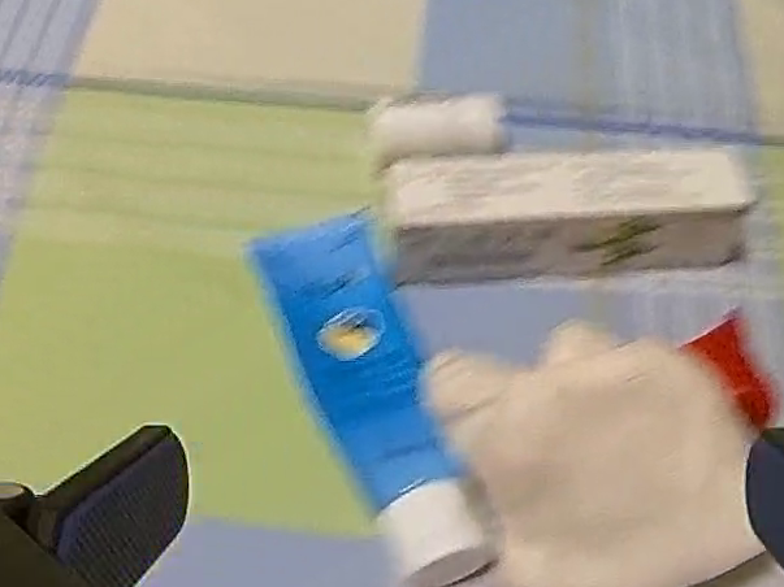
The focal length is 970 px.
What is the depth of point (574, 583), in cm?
25.8
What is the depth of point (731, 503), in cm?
25.1
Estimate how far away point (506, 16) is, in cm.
41.4
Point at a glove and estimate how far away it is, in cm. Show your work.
Pixel: (600, 487)
Edge pixels: (486, 504), (739, 410)
Span in pixels = √((739 - 486)² + (504 - 410)²) = 270 px
Real span ≈ 7.5 cm
Depth = focal length · real span / span in pixels = 970 · 7.5 / 270 = 26.9 cm
